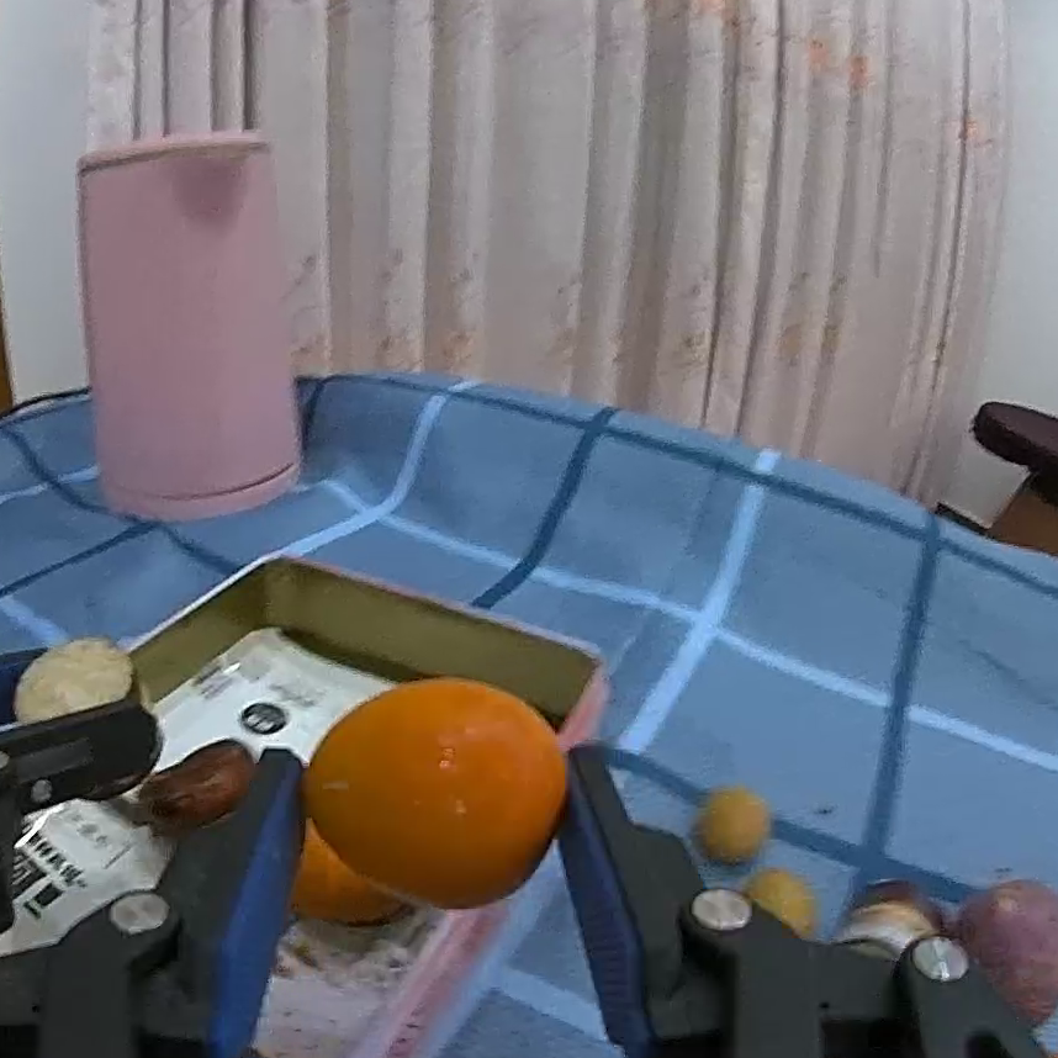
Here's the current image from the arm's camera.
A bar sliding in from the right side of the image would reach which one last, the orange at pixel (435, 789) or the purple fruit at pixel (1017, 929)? the orange
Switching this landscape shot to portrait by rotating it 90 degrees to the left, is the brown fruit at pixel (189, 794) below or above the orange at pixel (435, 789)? below
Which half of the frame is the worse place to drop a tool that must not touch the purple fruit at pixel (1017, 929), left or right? right
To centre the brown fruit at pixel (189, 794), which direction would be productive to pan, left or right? left
